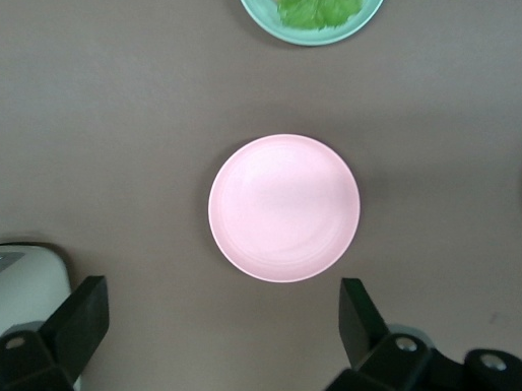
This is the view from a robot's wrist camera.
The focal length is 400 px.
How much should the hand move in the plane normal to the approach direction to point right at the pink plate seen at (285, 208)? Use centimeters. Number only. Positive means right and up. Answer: [6.1, -4.6]
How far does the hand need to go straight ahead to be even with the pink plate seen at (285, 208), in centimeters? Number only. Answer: 36.9
